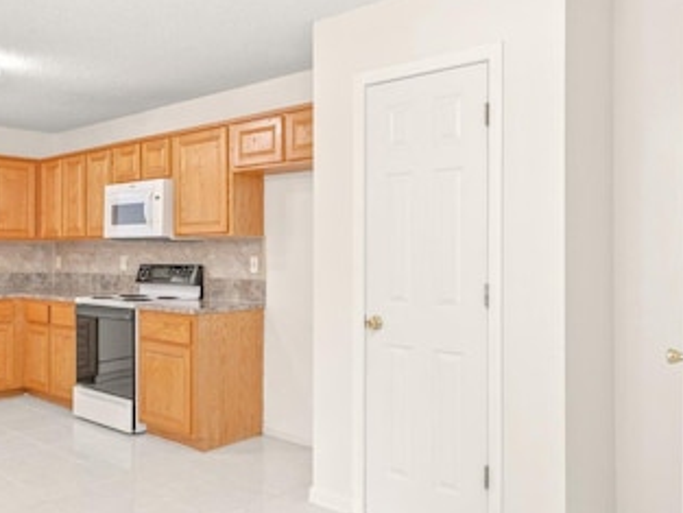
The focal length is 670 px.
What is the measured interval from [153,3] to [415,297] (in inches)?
73.6

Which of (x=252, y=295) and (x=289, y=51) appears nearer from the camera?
(x=289, y=51)

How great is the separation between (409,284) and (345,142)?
79cm

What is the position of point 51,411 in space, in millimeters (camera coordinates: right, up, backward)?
(-2325, -1233, -5168)

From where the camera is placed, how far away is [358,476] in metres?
3.26

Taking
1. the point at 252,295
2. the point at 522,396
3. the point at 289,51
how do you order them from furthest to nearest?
the point at 252,295 → the point at 289,51 → the point at 522,396

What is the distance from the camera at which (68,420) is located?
491 cm

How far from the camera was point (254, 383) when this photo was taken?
461 cm

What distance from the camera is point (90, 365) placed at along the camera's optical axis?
16.1 ft

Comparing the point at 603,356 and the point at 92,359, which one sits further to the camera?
the point at 92,359

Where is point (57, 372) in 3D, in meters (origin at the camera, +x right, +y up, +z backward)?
(-2.31, -0.94, -5.26)

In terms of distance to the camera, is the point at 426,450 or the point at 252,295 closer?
the point at 426,450

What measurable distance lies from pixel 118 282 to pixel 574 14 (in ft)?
14.5

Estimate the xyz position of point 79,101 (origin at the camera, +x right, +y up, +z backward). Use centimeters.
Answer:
(-208, 122, -510)

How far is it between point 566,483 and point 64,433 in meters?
3.39

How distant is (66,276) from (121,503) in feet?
12.0

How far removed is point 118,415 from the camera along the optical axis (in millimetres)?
4604

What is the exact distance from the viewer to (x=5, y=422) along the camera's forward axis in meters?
4.80

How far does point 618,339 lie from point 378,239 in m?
1.16

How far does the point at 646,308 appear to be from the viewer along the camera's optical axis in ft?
10.1

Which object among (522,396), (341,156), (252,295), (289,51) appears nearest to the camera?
(522,396)

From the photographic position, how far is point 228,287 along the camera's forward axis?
496 centimetres

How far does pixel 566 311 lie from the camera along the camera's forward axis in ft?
8.78
